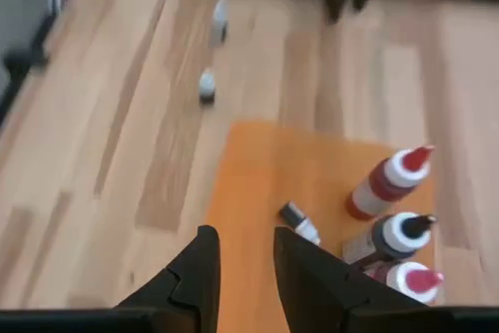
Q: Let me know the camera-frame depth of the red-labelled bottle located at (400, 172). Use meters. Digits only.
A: 0.250
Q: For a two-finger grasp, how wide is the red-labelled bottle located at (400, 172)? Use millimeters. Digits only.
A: 32
